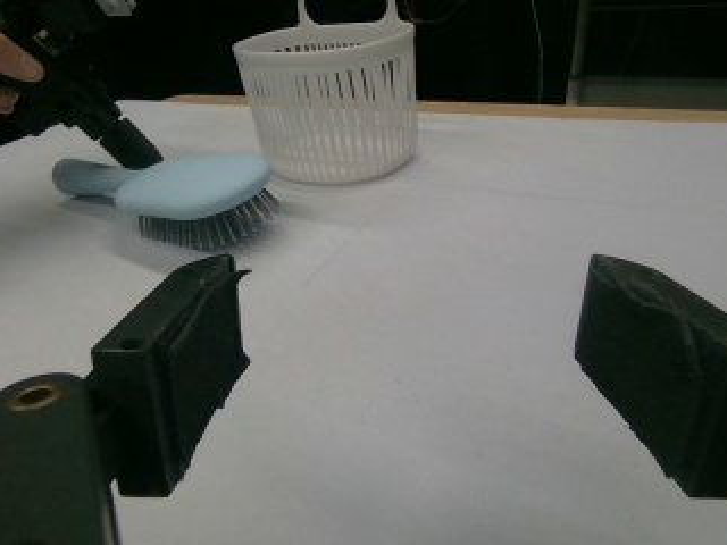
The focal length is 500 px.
### How far do you reckon the surface at <87, 298> is from the surface at <310, 480>?
a) 0.09 m
b) 0.19 m
c) 0.41 m
d) 0.89 m
b

### The surface at <141, 78> — depth?
a) 0.31 m
b) 0.86 m
c) 1.43 m
d) 0.52 m
c

### Tell me which of the surface at <223, 51> and the surface at <310, 480> sits nearer to the lens.
a) the surface at <310, 480>
b) the surface at <223, 51>
a

### Which has more distance from the camera: the surface at <48, 76> or the surface at <117, 157>?
a) the surface at <48, 76>
b) the surface at <117, 157>
b

### Please give distance of the surface at <117, 157> from the surface at <569, 85>.
a) 1.53 m
b) 0.92 m
c) 2.54 m
a

### Which one is closer up, the surface at <87, 298> or the surface at <569, 85>?
a) the surface at <87, 298>
b) the surface at <569, 85>
a

### Measure how far the surface at <223, 51> and the surface at <48, 76> are from each other.
a) 0.43 m
b) 0.62 m
c) 1.32 m
d) 0.90 m
c

